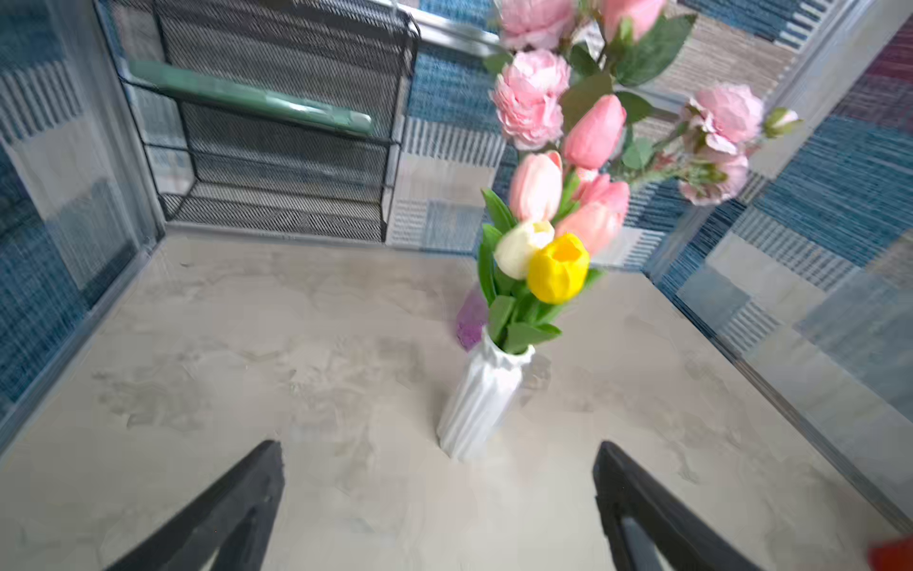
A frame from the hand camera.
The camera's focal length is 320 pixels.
Left or right: where is the white vase relative to the jaws? Format: JSON
=> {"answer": "right"}
Tell me whether the jaws would still fall short of the white vase once pushed 9.2 inches along their axis. Format: JSON
=> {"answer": false}
